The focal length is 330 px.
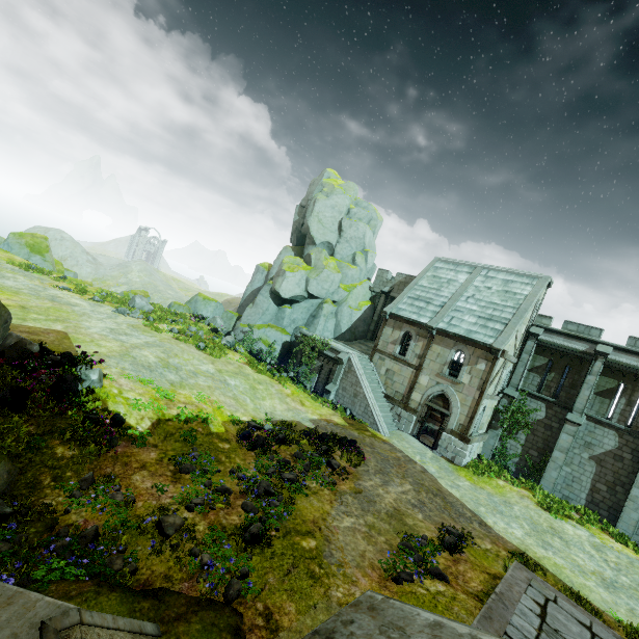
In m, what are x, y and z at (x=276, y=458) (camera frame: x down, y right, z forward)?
(5.64, -1.72, 13.46)

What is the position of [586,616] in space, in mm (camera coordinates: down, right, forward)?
(7903, 7098, 8739)

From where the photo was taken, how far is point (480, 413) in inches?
815

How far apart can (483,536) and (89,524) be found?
543 inches

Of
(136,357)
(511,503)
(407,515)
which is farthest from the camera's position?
(511,503)

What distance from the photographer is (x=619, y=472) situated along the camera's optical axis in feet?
61.1

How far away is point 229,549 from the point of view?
820 cm

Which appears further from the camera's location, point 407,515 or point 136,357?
point 136,357

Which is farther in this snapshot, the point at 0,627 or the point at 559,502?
the point at 559,502

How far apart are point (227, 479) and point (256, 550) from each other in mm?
2897

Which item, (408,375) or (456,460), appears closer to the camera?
(456,460)

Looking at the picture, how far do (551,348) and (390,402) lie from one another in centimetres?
1133

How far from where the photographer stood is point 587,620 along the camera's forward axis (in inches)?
335

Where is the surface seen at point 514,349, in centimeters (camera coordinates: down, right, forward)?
(203, 1310, 2213)

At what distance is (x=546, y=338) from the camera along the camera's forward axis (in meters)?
22.3

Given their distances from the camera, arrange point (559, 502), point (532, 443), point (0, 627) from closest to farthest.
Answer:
point (0, 627) → point (559, 502) → point (532, 443)

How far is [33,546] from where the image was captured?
6746mm

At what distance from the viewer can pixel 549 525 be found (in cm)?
1626

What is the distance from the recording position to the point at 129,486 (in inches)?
361

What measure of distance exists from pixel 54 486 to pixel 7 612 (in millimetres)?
4446

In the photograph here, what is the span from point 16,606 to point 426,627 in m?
6.17

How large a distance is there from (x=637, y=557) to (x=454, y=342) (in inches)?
515

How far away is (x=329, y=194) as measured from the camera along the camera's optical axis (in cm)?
3430
